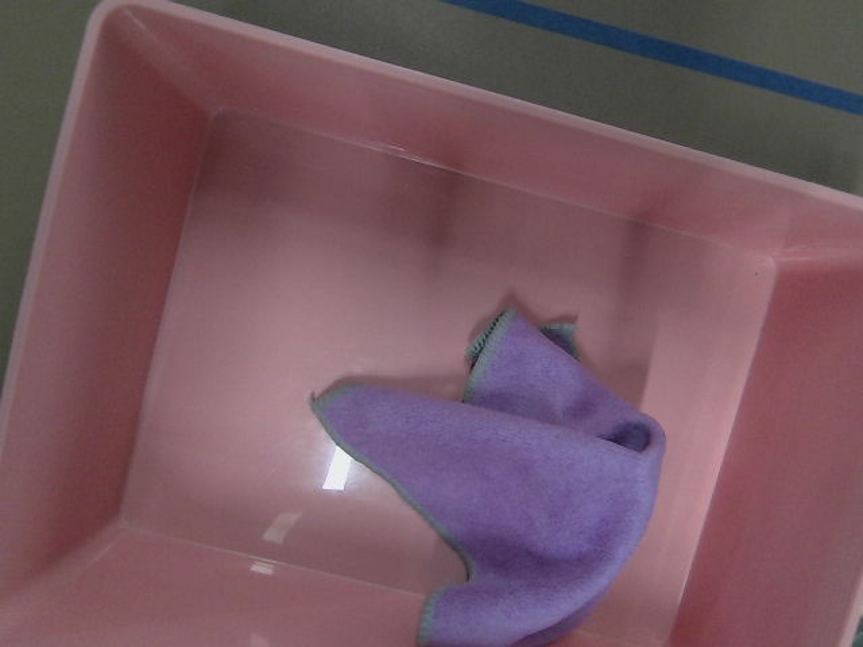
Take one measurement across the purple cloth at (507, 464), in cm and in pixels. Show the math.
Physical size: about 13.5 cm
Edges: (469, 379), (578, 621)
Apparent size = sqrt((578 - 469)^2 + (621 - 379)^2) = 265 px
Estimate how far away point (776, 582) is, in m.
0.28
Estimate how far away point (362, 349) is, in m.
0.32
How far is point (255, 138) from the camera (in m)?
0.31
